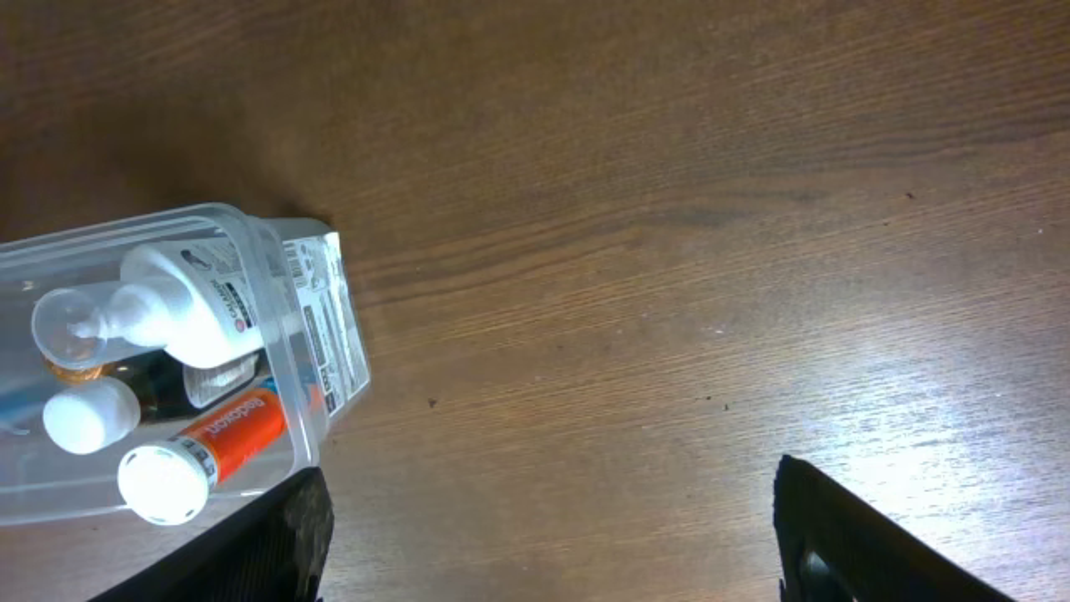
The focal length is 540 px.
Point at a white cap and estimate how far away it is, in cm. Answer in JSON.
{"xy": [91, 417], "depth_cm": 23.2}
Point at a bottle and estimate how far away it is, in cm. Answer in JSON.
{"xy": [173, 308], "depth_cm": 22.3}
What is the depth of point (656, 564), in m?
0.34
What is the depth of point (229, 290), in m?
0.24
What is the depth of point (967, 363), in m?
0.29
